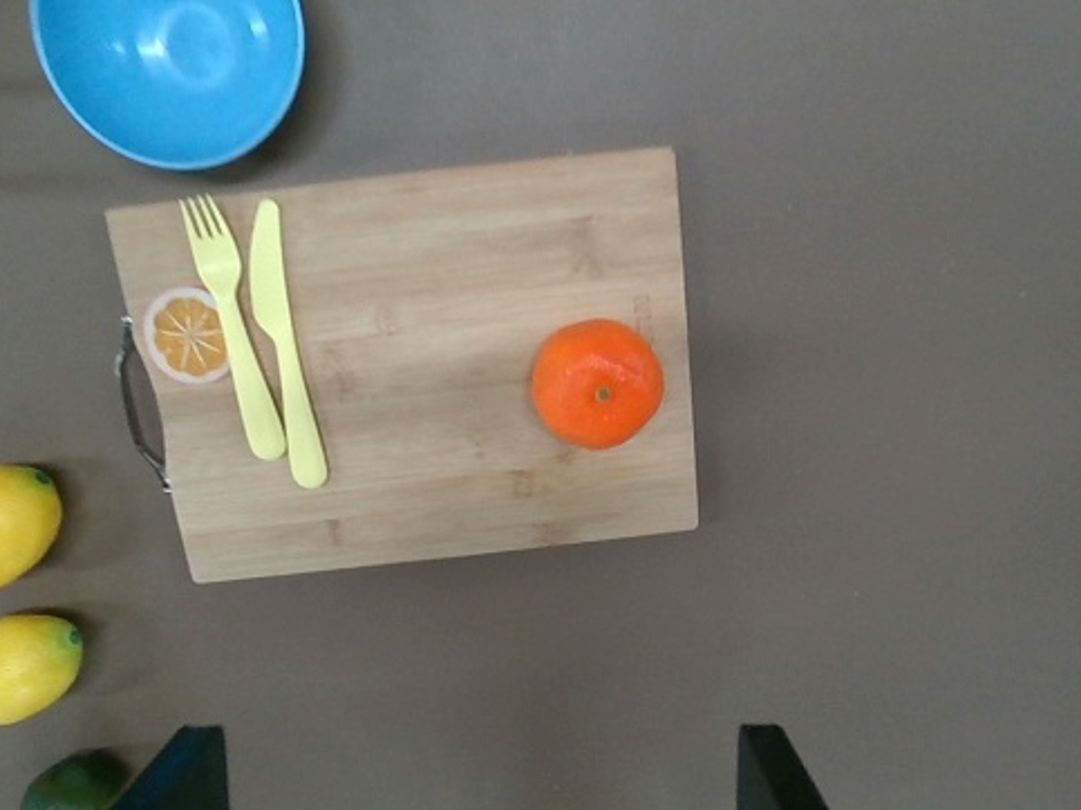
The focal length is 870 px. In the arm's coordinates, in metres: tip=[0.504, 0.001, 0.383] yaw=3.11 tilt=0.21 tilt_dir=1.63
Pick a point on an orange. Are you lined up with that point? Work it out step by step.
Orange: pixel (594, 372)
Going straight down, the gripper lands at: (509, 335)
Offset right in the image ~ 0.046 m
Offset up in the image ~ -0.010 m
Image right, in the arm's axes = (cos(yaw), sin(yaw)) = (cos(3.11), sin(3.11)) = (-1.000, 0.032)
Image up, in the arm's axes = (-sin(yaw), cos(yaw)) = (-0.032, -1.000)
Move = offset right * image right + offset up * image up = 0.046 * (-1.000, 0.032) + (-0.010) * (-0.032, -1.000) = (-0.046, 0.011) m
New position = tip + move = (0.504, 0.001) + (-0.046, 0.011) = (0.458, 0.012) m
Distance to move = sqrt((-0.046)**2 + 0.011**2) = 0.047 m
Lined up (within 0.02 m)? 0.047 >= 0.02, so no
